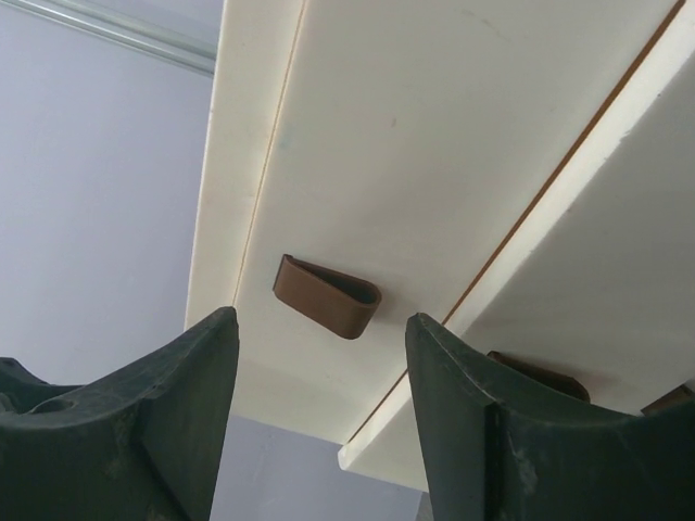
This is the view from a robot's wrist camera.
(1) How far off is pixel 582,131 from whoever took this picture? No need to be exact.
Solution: Pixel 582,131 sits about 12 centimetres away.
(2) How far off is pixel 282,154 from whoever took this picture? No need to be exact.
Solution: Pixel 282,154 sits about 13 centimetres away.
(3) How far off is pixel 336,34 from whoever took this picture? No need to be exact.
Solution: Pixel 336,34 sits about 11 centimetres away.
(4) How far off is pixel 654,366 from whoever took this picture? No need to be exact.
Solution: Pixel 654,366 sits about 16 centimetres away.
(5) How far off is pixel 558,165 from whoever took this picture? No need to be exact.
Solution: Pixel 558,165 sits about 13 centimetres away.
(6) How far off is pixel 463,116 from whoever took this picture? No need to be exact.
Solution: Pixel 463,116 sits about 12 centimetres away.
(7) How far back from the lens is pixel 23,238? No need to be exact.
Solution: Its depth is about 53 centimetres.
